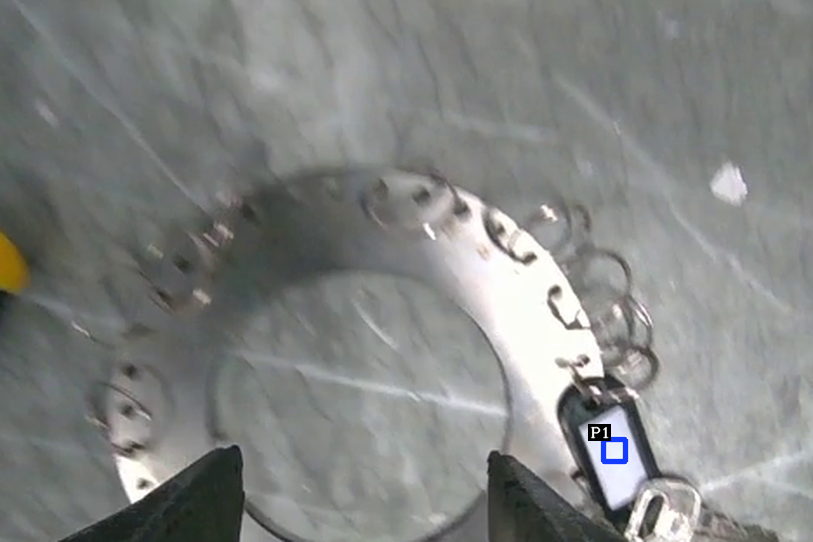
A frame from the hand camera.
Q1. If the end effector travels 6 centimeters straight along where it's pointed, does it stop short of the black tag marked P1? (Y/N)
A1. N

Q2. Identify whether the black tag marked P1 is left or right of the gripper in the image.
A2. right

